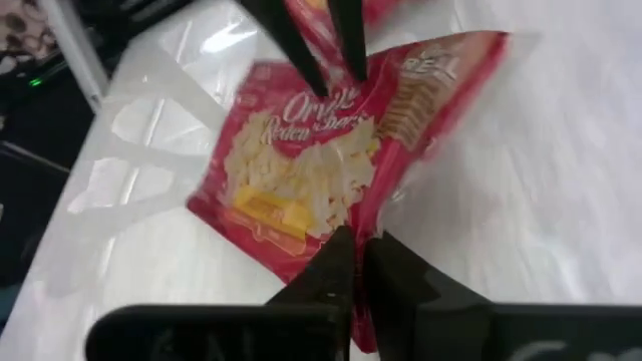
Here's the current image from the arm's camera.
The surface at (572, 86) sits 129 millimetres from the camera.
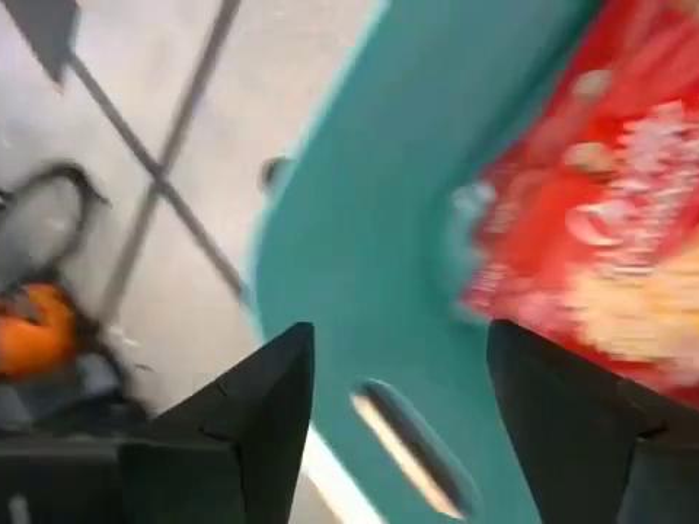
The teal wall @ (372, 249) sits 192 millimetres from the camera.
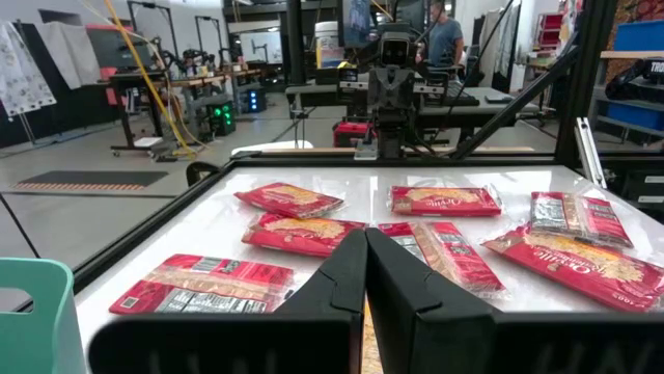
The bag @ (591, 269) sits 345 millimetres from the camera.
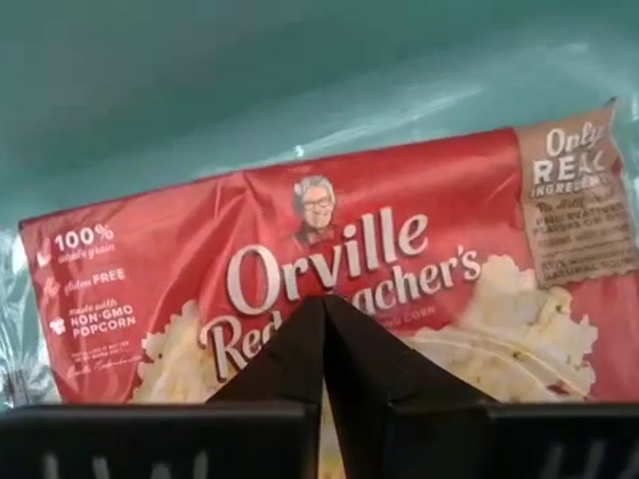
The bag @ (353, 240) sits 115 millimetres from the camera.
